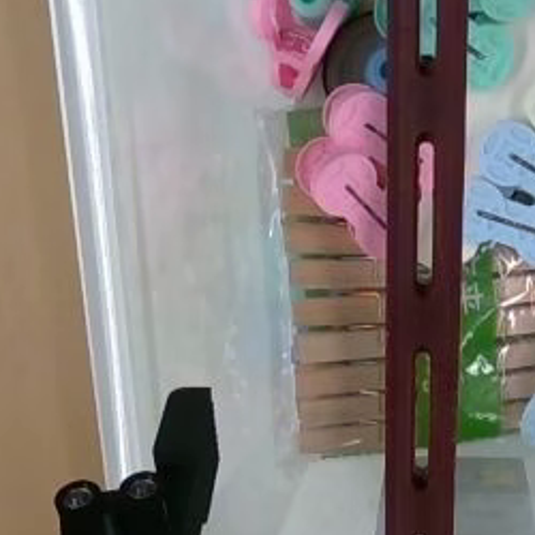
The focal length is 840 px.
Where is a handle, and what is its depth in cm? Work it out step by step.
Position in the image: (418, 133)
Endpoints: (386, 200), (463, 201)
Size in the image = √((463 - 386)² + (201 - 200)²) = 77 px
Actual size ≈ 1.7 cm
Distance from the camera = focal length × actual size / size in the image = 840 × 1.7 / 77 = 18.5 cm
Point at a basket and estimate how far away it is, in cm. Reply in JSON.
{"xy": [75, 133], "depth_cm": 22.6}
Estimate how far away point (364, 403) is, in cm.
34.8
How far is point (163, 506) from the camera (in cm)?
15.2
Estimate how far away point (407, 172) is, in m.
0.182
